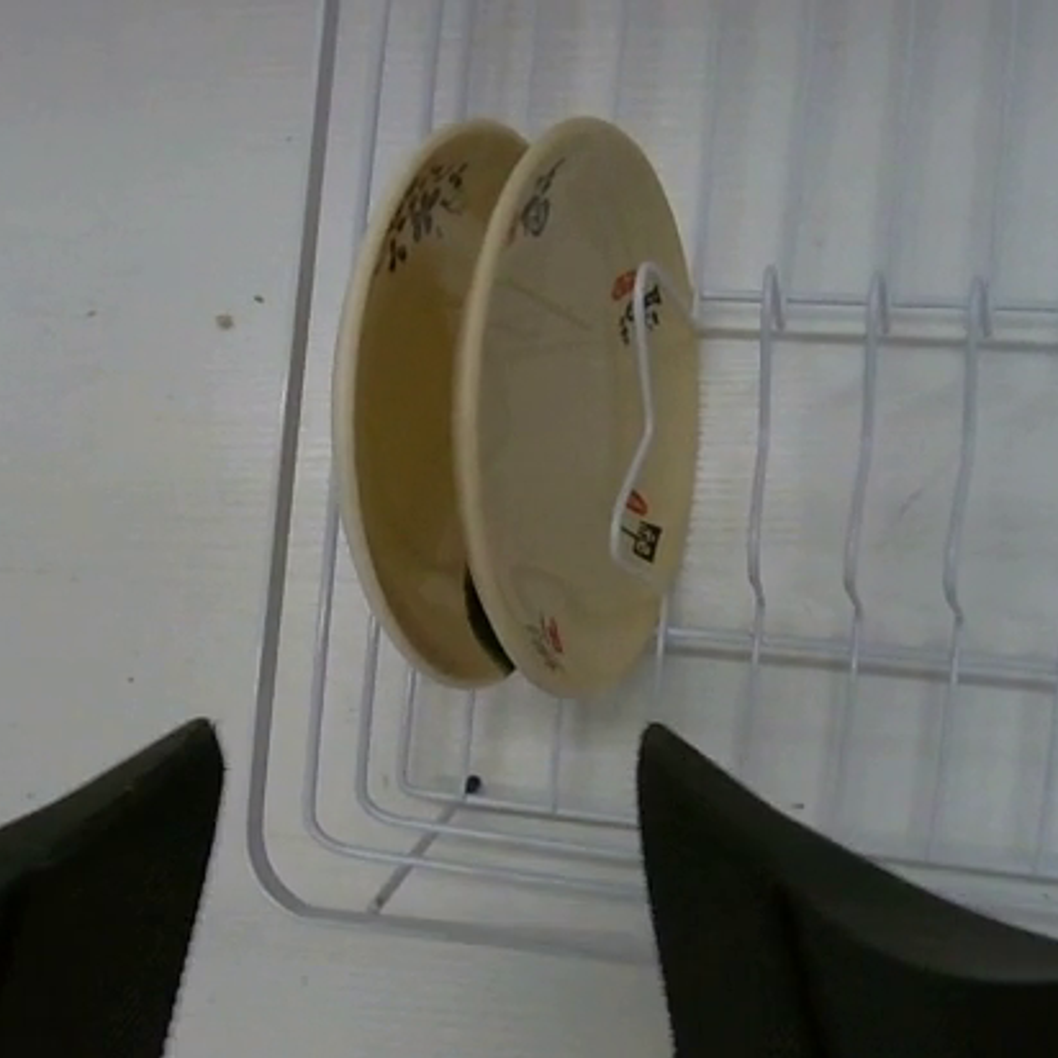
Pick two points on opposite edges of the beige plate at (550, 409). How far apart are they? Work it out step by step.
Physical size ≈ 14.5 cm
Edge pixels: (576, 119), (576, 694)
Size in the image = 694 - 119 = 575 px
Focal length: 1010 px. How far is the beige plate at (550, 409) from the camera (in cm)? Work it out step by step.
Distance = focal length × physical size / size in the image = 1010 × 14.5 / 575 = 25.5 cm
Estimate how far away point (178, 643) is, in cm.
38.0
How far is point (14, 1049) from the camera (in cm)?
8.2
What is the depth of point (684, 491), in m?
0.337
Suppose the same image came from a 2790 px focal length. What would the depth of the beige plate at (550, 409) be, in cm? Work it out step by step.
Distance = focal length × physical size / size in the image = 2790 × 14.5 / 575 = 70.4 cm
